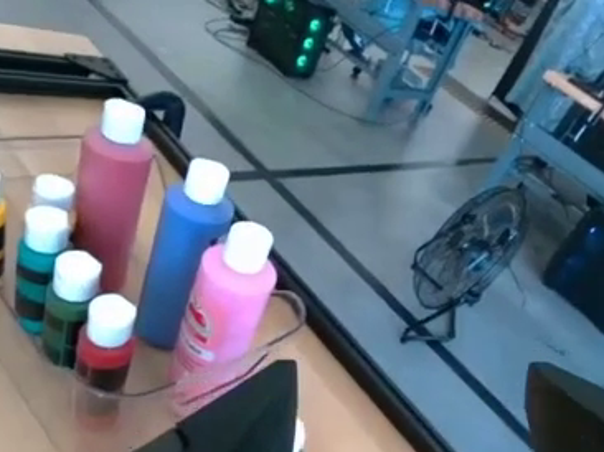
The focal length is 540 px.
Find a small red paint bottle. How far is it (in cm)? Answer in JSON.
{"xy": [108, 343], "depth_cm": 33.1}
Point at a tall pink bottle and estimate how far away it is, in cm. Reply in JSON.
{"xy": [114, 165], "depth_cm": 38.8}
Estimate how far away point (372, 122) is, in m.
3.55
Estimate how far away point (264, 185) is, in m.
2.40
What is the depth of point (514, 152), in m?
3.13
